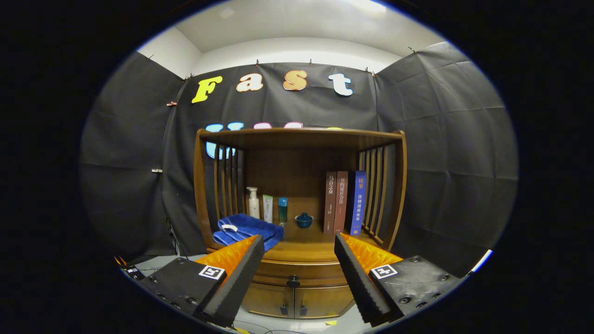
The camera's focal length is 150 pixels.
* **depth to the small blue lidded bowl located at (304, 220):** 0.557m
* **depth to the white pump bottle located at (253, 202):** 0.585m
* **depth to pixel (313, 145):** 0.540m
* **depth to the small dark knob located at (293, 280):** 0.312m
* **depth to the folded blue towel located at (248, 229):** 0.417m
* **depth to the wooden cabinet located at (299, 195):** 0.681m
